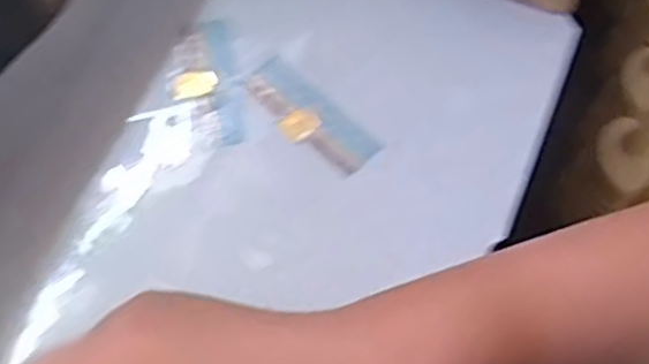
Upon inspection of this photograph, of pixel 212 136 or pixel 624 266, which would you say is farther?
pixel 212 136

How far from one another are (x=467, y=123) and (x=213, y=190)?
162mm

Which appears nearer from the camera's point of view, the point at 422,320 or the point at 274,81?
the point at 422,320

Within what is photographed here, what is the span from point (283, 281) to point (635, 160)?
56.1cm

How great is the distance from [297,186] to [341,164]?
1.18 inches

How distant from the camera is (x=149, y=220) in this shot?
47.3 centimetres

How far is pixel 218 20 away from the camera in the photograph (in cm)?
51.8

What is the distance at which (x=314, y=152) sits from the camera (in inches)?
19.18

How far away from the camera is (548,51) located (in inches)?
20.54

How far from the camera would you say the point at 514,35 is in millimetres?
527

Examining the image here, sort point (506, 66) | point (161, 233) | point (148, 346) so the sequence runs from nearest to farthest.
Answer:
point (148, 346) < point (161, 233) < point (506, 66)

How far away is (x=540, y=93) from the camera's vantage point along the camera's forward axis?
0.51 metres

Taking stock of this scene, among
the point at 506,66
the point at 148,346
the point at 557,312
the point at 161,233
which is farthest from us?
the point at 506,66

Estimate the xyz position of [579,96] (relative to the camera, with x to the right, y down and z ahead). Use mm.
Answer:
(353, -119, 1117)

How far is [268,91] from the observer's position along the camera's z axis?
50.5cm

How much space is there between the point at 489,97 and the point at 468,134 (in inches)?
1.21

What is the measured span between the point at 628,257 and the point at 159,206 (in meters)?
0.27

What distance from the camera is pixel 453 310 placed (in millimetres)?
294

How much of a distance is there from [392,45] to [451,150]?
3.21 inches

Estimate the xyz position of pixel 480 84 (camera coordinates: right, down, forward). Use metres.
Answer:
(0.099, -0.062, 0.514)

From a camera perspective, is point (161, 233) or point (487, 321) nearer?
point (487, 321)

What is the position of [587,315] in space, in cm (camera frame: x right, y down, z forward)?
(9.6, 4.9, 29.5)

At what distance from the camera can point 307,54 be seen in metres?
0.51
